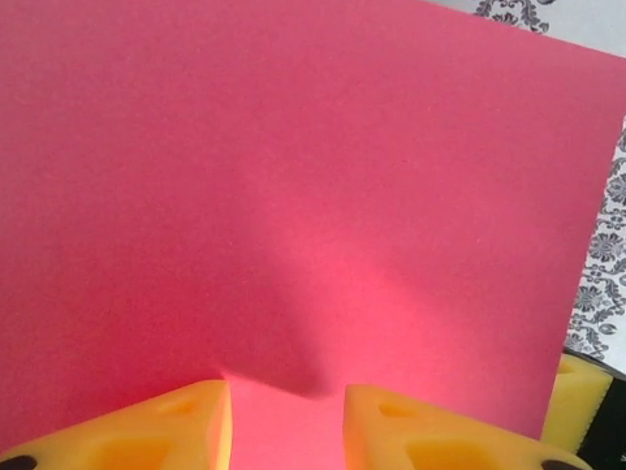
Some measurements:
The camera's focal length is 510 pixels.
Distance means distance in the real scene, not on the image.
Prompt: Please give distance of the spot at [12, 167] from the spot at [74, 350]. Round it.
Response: 3 cm.

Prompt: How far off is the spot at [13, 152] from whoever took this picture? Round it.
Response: 7 cm.

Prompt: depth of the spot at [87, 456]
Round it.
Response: 7 cm.

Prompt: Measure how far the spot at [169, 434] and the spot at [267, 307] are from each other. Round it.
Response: 3 cm.

